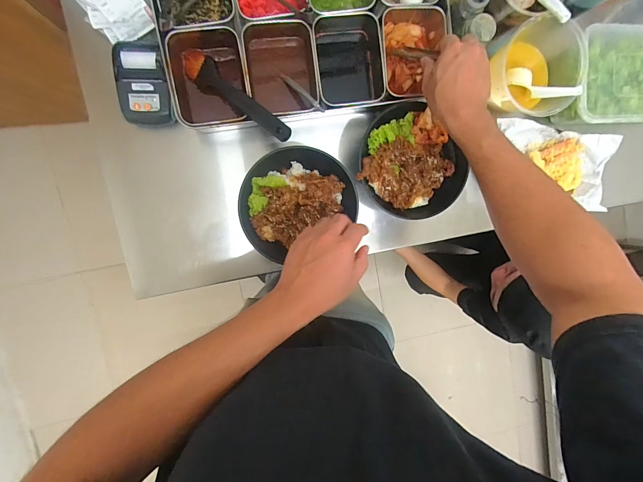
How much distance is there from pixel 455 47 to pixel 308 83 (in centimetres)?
22.6

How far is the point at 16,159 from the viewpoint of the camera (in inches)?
42.90

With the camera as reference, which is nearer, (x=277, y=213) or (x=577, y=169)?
(x=277, y=213)

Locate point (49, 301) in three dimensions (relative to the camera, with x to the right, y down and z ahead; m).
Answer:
(-0.943, 0.211, 1.099)

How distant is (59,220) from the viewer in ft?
3.831

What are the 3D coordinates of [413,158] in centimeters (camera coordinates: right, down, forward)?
(14.9, -13.4, 51.4)

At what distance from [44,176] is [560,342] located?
1.498m

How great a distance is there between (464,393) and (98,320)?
5.129 ft

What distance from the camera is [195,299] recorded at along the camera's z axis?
4.074 ft

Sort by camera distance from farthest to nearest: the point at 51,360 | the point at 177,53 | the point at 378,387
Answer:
the point at 51,360 > the point at 177,53 > the point at 378,387

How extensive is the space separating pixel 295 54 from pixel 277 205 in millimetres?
246

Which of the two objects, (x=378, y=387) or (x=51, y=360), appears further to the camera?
(x=51, y=360)

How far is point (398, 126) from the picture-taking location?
0.504m

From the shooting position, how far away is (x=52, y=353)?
1083 millimetres

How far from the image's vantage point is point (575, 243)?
0.294 meters

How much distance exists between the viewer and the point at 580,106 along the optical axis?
529mm

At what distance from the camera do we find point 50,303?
43.29 inches

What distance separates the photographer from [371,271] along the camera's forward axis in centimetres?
137.3

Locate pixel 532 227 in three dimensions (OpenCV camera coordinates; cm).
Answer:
(21.2, -1.3, 31.9)

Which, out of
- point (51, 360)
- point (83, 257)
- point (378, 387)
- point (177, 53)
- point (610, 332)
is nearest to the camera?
point (610, 332)

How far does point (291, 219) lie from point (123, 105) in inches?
11.58

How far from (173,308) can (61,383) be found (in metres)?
0.412

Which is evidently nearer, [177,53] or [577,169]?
[177,53]
